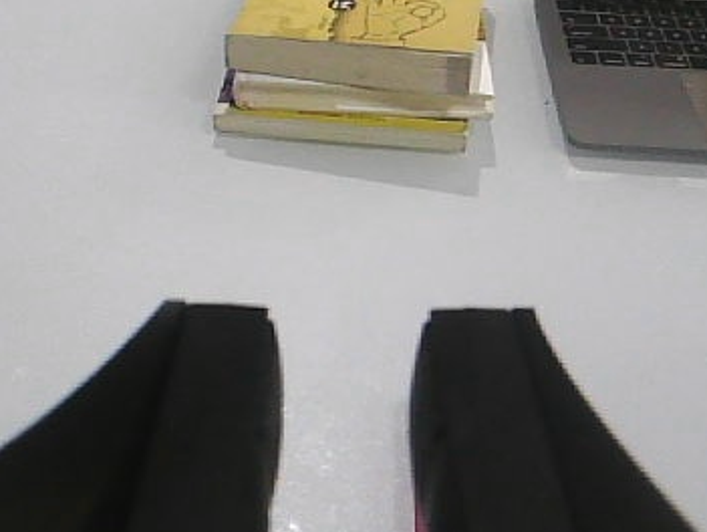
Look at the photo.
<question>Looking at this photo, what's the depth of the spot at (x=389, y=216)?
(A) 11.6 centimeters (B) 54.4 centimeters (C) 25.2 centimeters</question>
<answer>(B)</answer>
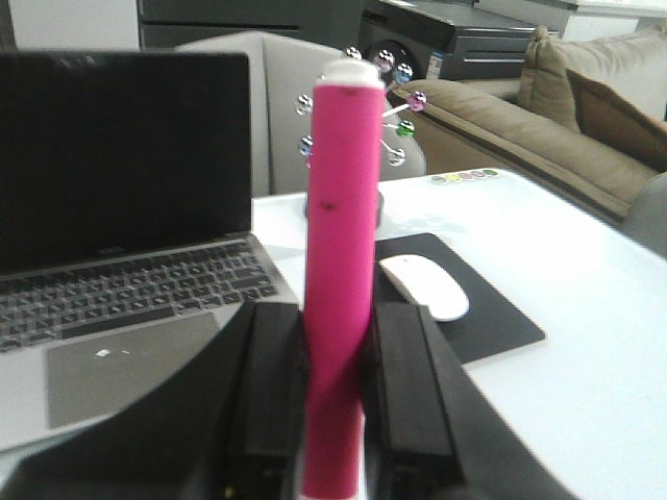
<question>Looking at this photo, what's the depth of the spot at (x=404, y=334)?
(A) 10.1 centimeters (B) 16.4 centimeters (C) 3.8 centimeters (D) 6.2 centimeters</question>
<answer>(A)</answer>
